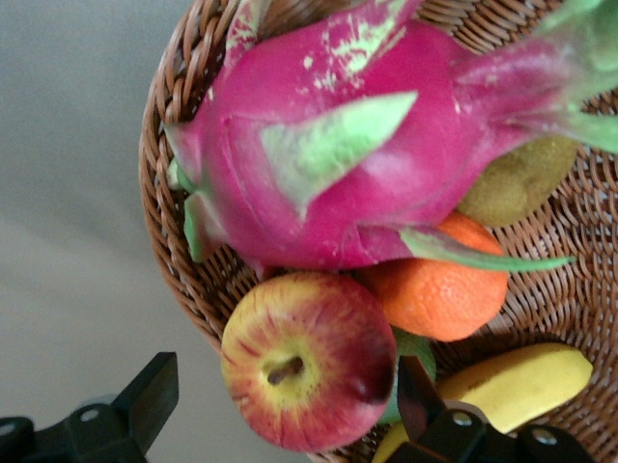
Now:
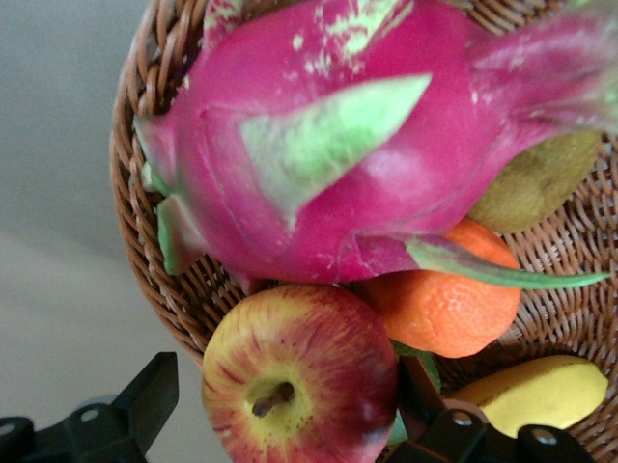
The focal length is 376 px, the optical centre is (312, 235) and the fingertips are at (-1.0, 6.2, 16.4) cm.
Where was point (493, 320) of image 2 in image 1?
[482, 305]
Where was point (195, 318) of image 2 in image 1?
[212, 304]
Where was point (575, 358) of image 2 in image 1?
[562, 345]
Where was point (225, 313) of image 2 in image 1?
[238, 299]
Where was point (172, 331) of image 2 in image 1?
[190, 316]
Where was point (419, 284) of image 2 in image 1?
[414, 272]
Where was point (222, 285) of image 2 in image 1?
[235, 275]
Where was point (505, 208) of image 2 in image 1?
[492, 204]
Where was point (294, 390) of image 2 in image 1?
[304, 363]
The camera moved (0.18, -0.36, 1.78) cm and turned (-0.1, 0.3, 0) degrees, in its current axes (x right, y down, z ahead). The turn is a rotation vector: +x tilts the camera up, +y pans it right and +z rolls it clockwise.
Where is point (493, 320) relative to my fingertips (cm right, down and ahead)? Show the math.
In image 1: (482, 305)
Lens distortion: small
Without the rotation = (482, 305) rotated by (0.1, -0.3, 0) degrees = (480, 304)
Parallax in y = 304 − 320 = -16 px
Pixels from centre = 304 − 235 = 69 px
Depth = (focal length × move down − pixels from centre × move ahead) / parallax = (376 × (-0.36) − 69 × 1.78) / (-16) = (-135.36 − 122.82) / (-16) = -258.18 / (-16) = 16.1 cm
Right of the camera ≈ 7.9 cm
Down from the camera ≈ 3.7 cm
From the fingertips = (right, down, depth) − fingertips = (7.9, 3.7, 16.1) − (-1.0, 6.2, 16.4) = (8.9, -2.5, -0.3) cm
Between the fingers? no
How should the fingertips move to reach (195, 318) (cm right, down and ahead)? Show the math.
In image 1: (212, 304)
Lens distortion: small
Without the rotation = (212, 304) rotated by (0.1, -0.3, 0) degrees = (210, 303)
Parallax in x = 210 − 195 = 15 px
Pixels from centre = 210 − 312 = -102 px
Depth = (focal length × move right − pixels from centre × move ahead) / parallax = (376 × 0.18 − (-102) × 1.78) / 15 = (67.68 − (-181.56)) / 15 = 249.24 / 15 = 16.6 cm
Right of the camera = (x − centre x) × depth / focal length = (195 − 312) × 16.6 / 376 = -5.2 cm
Down from the camera = (y − centre y) × depth / focal length = (318 − 235) × 16.6 / 376 = 3.7 cm
From the fingertips = (right, down, depth) − fingertips = (-5.2, 3.7, 16.6) − (-1.0, 6.2, 16.4) = (-4.2, -2.5, 0.2) cm
Between the fingers? no
